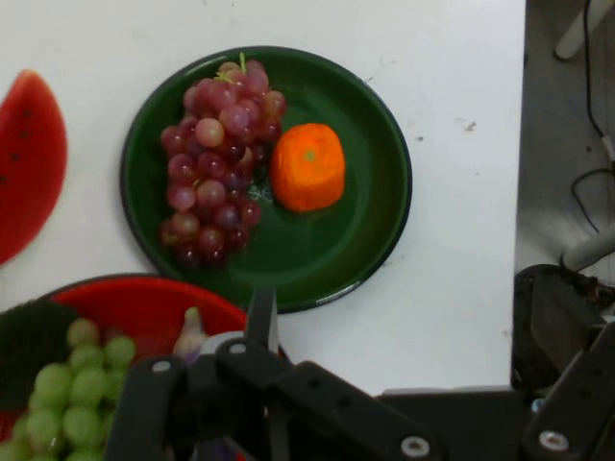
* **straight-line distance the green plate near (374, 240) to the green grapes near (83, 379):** 22.5 cm
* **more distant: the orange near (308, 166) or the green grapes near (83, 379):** The orange
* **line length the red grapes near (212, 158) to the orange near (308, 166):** 7.1 cm
